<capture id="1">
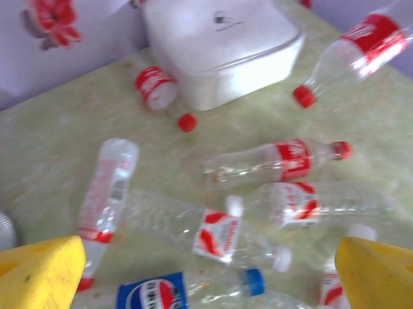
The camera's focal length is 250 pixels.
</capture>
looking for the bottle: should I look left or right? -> right
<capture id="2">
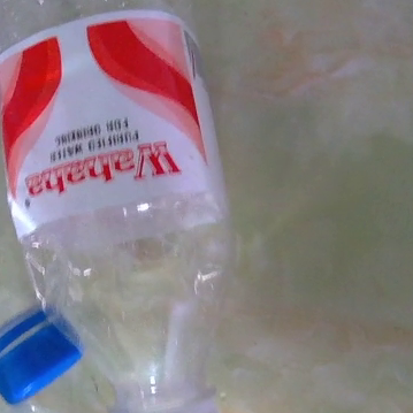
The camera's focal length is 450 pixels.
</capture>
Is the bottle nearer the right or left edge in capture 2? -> left
